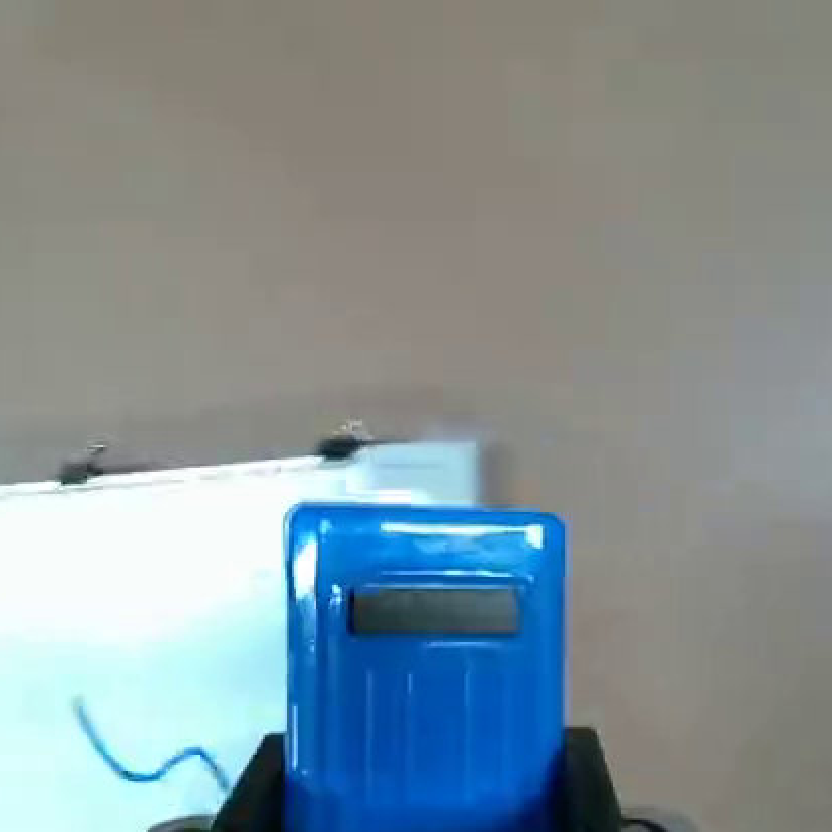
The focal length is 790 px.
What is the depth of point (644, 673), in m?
0.308
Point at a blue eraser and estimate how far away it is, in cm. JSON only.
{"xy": [424, 610], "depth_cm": 13.6}
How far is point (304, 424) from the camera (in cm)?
33.3
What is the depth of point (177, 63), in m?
0.353
